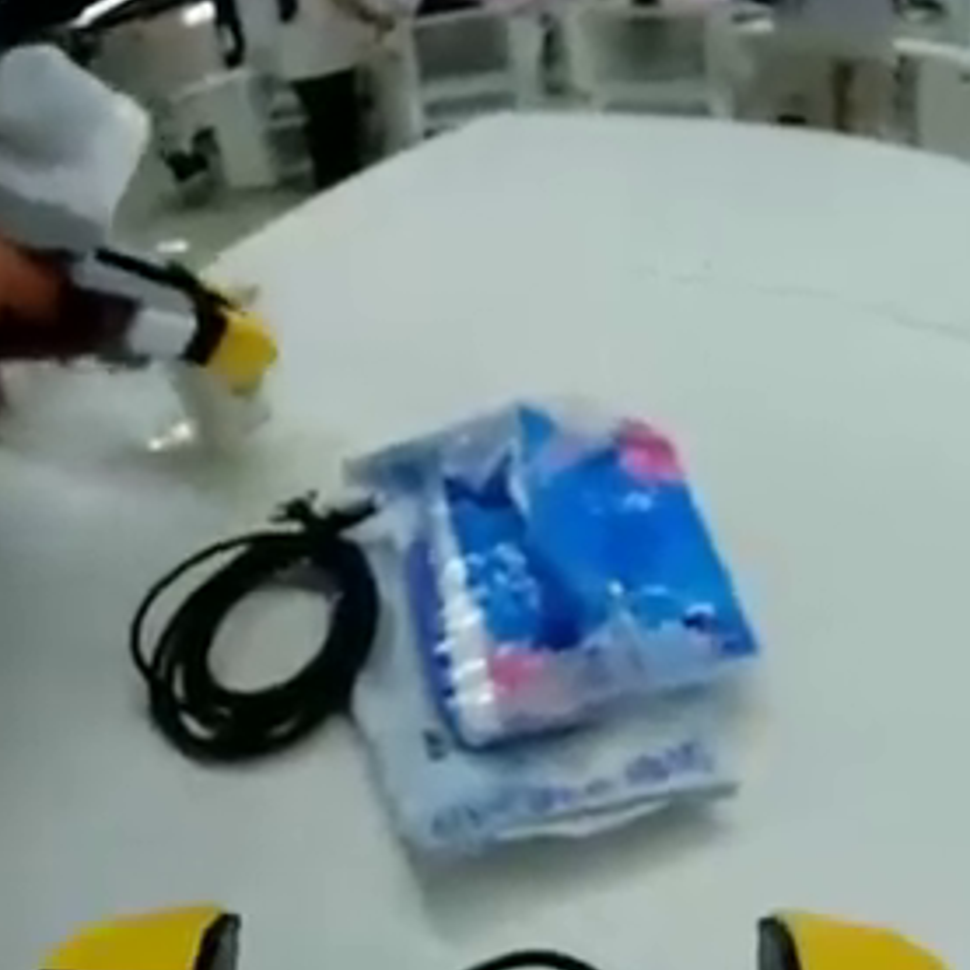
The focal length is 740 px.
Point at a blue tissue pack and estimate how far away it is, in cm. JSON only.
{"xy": [572, 597], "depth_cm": 24.3}
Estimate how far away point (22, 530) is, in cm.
40.0
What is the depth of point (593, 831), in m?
0.225
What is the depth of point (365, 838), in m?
0.235
